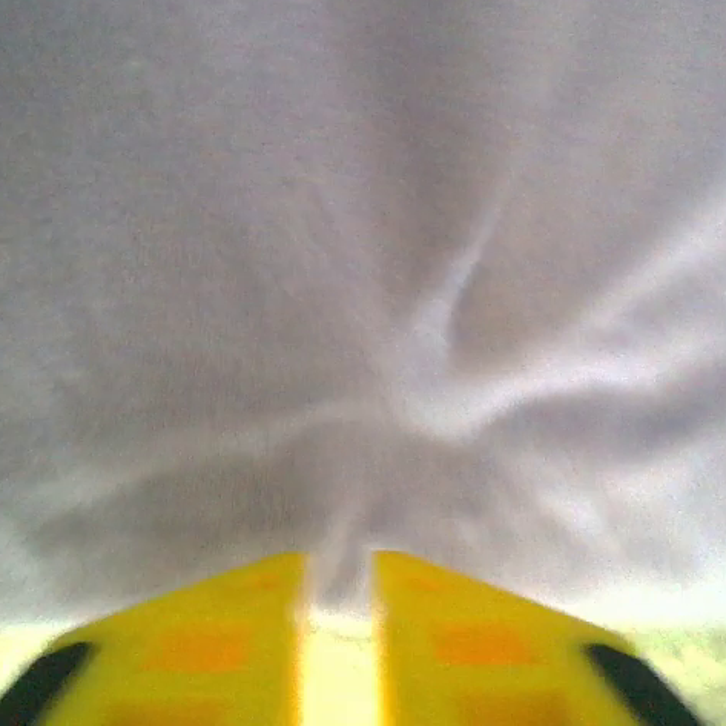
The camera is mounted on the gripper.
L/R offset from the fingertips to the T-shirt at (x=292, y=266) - left: 0.8 centimetres
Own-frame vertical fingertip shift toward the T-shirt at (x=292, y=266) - up
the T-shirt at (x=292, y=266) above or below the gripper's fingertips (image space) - above
